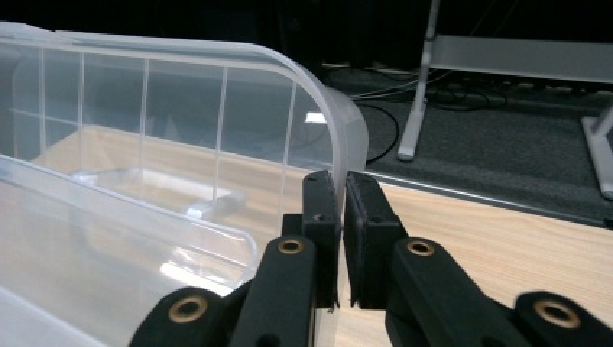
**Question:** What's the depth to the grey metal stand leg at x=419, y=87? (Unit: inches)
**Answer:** roughly 59.1 in

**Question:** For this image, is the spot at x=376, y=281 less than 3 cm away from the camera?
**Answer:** no

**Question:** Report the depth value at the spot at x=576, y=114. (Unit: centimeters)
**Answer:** roughly 150.3 cm

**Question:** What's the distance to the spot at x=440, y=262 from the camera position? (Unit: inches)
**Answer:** roughly 2.5 in

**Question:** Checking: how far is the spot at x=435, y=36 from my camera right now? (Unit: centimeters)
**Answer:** roughly 135.9 cm

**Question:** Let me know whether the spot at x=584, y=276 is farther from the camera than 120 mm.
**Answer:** yes

